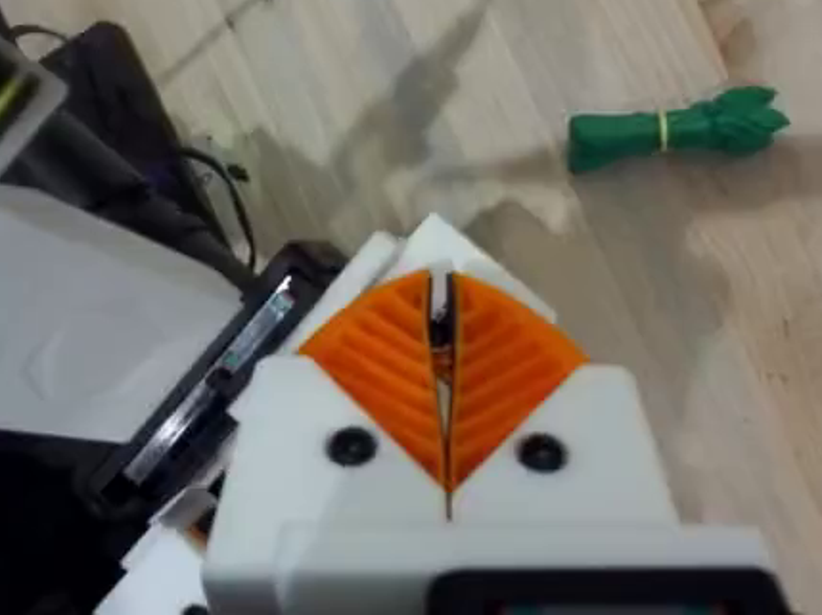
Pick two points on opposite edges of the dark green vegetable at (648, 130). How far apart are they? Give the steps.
Physical size ≈ 9.9 cm
Endpoints: (565, 140), (784, 115)
Size in the image = sqrt((784 - 565)^2 + (140 - 115)^2) = 220 px
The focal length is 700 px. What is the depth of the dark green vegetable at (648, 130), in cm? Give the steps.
Depth = focal length * physical size / size in the image = 700 * 9.9 / 220 = 31.5 cm
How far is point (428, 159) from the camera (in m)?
0.386
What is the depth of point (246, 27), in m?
0.398
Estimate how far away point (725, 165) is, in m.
0.354
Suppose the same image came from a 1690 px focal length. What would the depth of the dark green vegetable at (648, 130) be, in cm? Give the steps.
Depth = focal length * physical size / size in the image = 1690 * 9.9 / 220 = 76.0 cm
